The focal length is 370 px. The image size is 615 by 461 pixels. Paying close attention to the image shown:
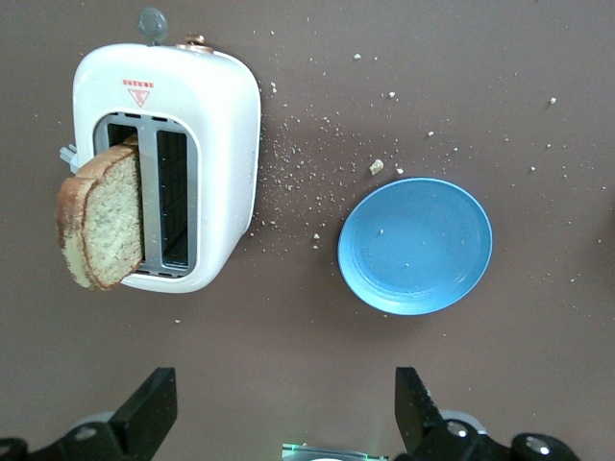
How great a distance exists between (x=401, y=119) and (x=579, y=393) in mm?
535

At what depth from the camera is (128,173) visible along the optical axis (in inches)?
12.18

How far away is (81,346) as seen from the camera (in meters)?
0.60

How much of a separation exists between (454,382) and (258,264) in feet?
1.22

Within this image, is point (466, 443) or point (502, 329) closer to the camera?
point (466, 443)

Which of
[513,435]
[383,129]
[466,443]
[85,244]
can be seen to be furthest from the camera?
[513,435]

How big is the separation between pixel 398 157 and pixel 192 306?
367mm

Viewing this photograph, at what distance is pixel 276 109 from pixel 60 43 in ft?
0.84

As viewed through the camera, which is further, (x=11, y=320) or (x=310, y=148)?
(x=11, y=320)

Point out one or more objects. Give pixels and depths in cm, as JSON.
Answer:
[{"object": "toaster", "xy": [216, 145], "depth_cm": 30.9}, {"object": "blue plate", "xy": [415, 244], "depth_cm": 49.9}]

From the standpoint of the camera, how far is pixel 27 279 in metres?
0.56

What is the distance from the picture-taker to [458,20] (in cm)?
39.7

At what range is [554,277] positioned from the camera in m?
0.52

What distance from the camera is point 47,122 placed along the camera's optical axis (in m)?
0.46

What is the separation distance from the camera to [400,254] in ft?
1.66

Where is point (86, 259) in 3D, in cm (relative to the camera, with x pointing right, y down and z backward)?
(-16.5, 1.8, -27.1)

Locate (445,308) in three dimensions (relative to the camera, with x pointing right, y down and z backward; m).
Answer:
(0.198, 0.109, -0.545)

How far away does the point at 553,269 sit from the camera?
0.51 m
